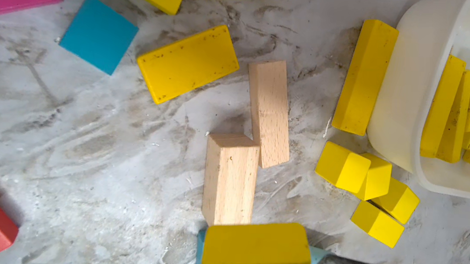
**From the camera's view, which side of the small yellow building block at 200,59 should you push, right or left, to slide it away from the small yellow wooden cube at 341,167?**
right

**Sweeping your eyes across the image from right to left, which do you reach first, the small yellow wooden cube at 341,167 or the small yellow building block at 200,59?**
the small yellow wooden cube

